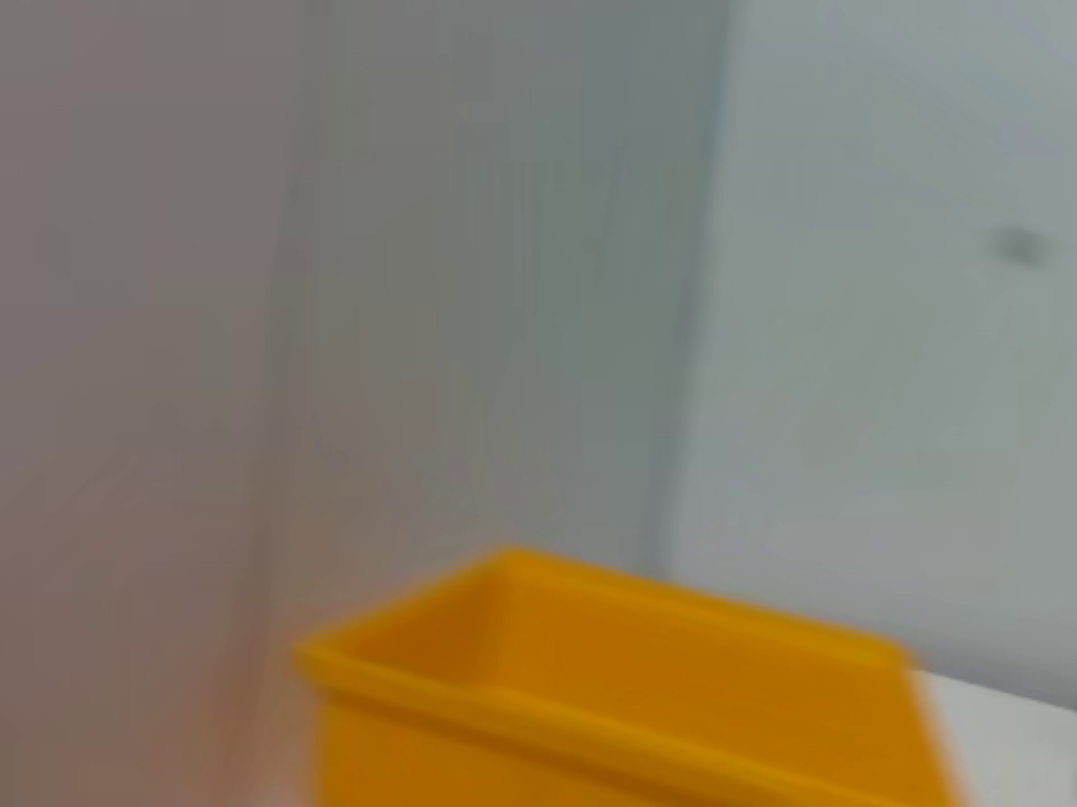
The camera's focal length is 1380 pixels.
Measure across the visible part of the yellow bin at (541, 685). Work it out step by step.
Real size ≈ 22.0 cm
Edge pixels: (316, 684), (912, 684)
Apparent size = 912 − 316 = 596 px
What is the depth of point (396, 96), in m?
0.550
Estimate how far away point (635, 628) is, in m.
0.574
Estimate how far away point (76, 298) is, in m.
0.422
